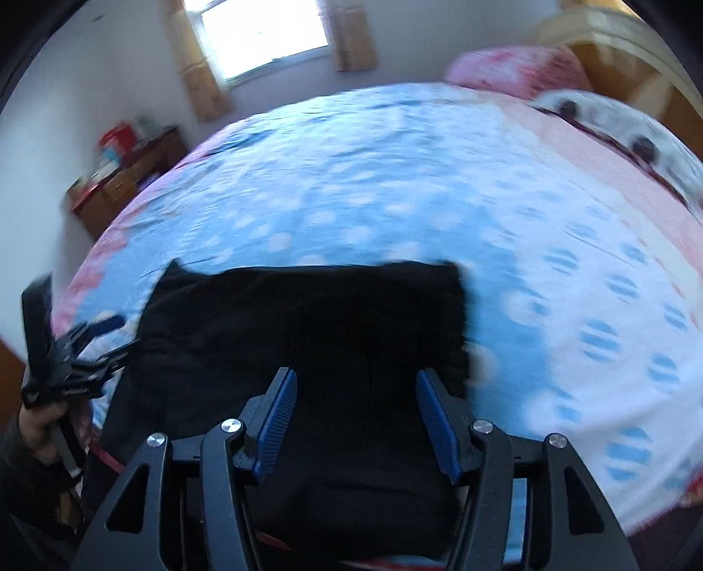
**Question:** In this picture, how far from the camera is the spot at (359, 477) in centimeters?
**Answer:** 12.3

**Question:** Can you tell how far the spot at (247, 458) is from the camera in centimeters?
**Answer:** 6.3

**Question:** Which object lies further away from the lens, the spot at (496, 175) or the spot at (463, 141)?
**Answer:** spot at (463, 141)

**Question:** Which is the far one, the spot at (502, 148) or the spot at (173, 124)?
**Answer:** spot at (173, 124)

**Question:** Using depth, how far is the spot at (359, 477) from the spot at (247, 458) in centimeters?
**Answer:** 8.4

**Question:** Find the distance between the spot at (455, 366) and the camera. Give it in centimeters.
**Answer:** 14.6

